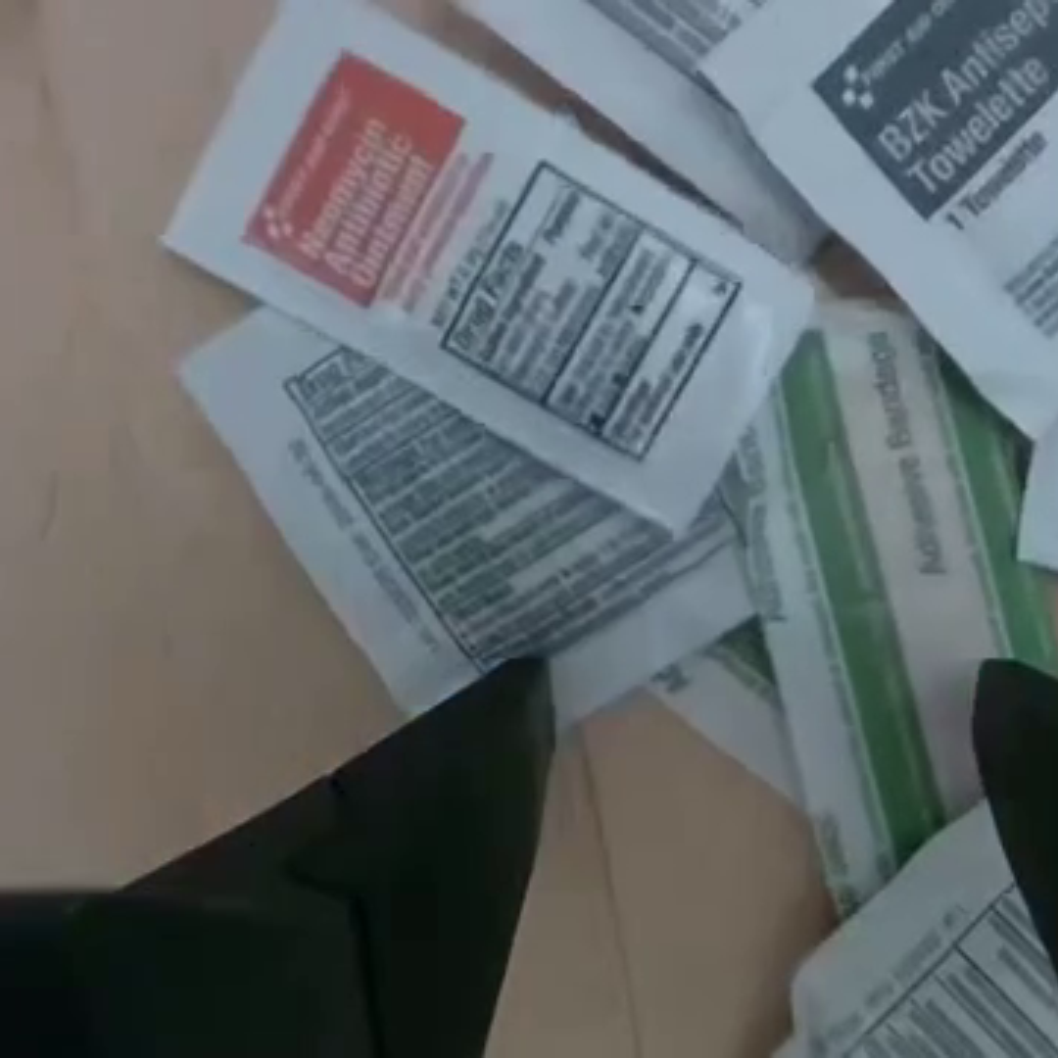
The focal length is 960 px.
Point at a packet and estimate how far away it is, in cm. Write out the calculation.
Position in the image: (409, 207)
Edges: (230, 103), (757, 406)
Span in the image = sqrt((757 - 230)^2 + (406 - 103)^2) = 608 px
Actual span: about 6.5 cm
Depth = focal length * actual span / span in the image = 960 * 6.5 / 608 = 10.3 cm
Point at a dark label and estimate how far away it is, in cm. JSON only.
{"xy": [950, 72], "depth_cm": 10.9}
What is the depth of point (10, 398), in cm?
10.0
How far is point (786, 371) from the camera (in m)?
0.109
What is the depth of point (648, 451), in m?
0.108
